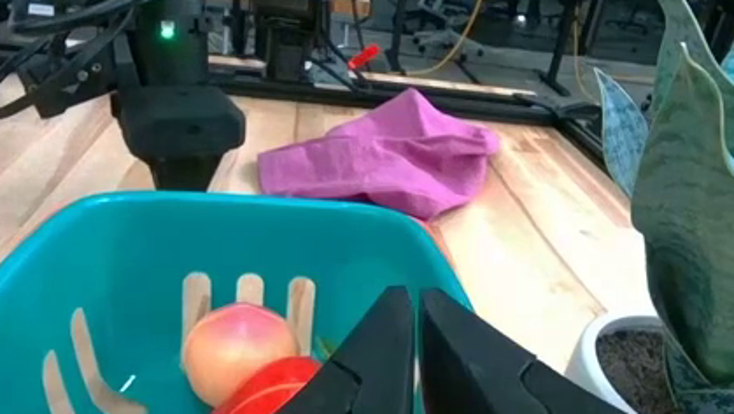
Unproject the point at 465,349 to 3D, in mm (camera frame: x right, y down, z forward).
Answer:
(13, 19, 77)

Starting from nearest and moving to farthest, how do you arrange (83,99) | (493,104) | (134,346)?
(134,346) < (83,99) < (493,104)

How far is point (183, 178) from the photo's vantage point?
0.368 m

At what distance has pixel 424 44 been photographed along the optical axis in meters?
4.245

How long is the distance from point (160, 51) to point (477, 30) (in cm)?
426.3

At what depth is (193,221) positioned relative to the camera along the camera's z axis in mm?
281

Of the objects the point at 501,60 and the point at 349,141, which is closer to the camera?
the point at 349,141

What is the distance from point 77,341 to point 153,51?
0.592 feet

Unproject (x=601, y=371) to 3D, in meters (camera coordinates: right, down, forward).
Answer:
(0.097, 0.067, 0.233)

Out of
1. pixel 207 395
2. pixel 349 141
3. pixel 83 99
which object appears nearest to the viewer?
pixel 207 395

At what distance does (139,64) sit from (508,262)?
0.970 feet

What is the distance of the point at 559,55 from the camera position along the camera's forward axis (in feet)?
13.702

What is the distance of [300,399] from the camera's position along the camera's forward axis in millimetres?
66

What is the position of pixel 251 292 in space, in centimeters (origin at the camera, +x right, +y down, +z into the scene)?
(-6.0, 4.4, 29.6)

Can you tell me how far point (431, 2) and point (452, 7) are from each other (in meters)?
0.160

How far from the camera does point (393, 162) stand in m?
0.511

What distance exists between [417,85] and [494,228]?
0.378m

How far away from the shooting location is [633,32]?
4420 mm

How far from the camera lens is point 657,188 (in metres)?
0.160

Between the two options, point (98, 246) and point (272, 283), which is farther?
point (272, 283)

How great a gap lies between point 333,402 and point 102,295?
0.773ft

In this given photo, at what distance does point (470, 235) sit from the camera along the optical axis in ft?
1.549

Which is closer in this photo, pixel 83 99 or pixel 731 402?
pixel 731 402
